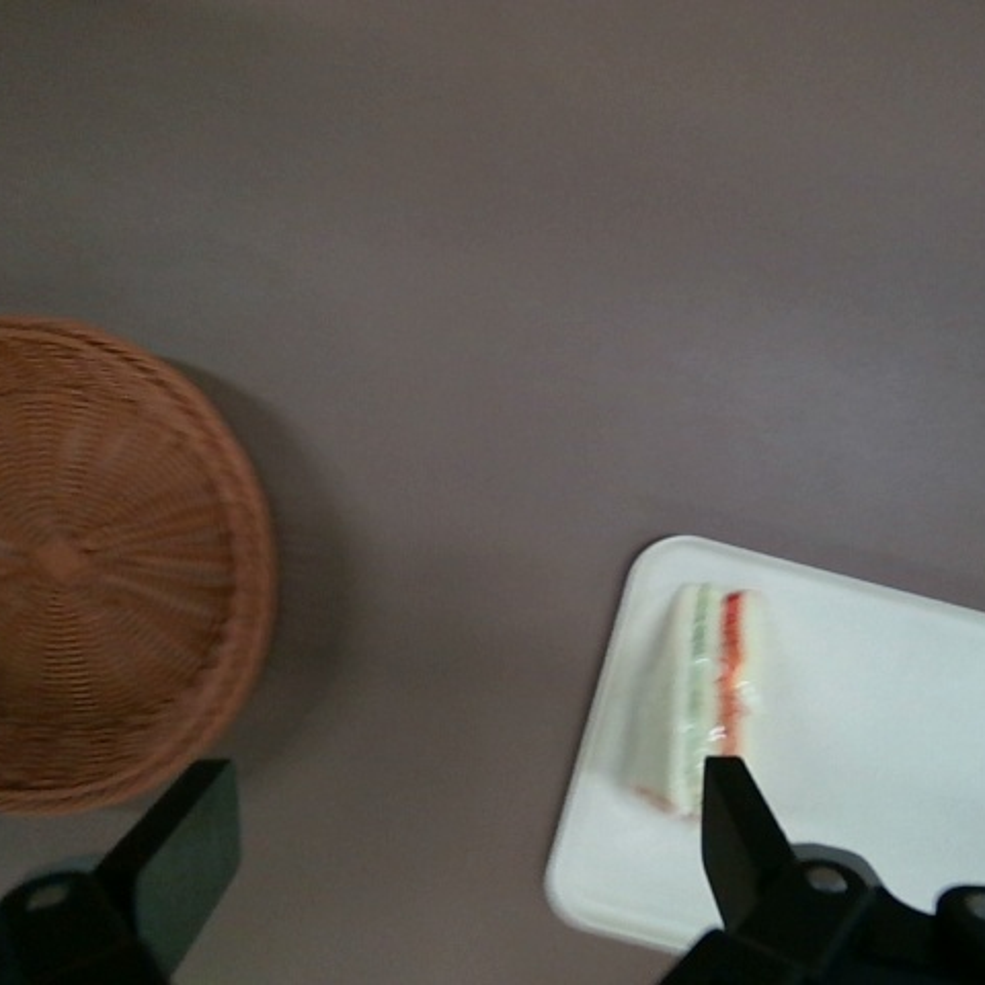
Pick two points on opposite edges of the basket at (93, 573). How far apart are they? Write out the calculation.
True size ≈ 27.6 cm
Edge pixels: (91, 329), (91, 805)
Size in the image = 805 - 329 = 476 px
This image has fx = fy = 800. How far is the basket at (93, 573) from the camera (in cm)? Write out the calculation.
Distance = focal length * true size / size in the image = 800 * 27.6 / 476 = 46.4 cm
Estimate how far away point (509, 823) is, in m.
0.519
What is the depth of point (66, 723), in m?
0.500
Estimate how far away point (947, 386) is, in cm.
49.8
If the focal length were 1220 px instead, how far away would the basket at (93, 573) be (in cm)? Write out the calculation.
Distance = focal length * true size / size in the image = 1220 * 27.6 / 476 = 70.7 cm
